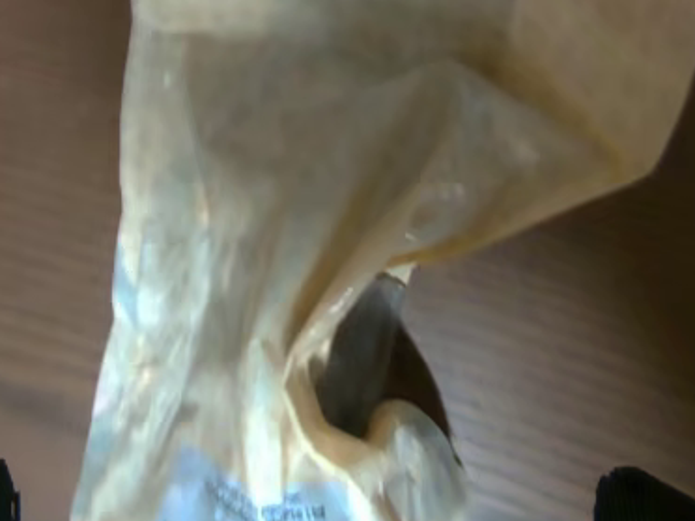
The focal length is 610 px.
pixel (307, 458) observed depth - 140 mm
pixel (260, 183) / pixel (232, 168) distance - 14 mm
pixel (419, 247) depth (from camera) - 132 mm
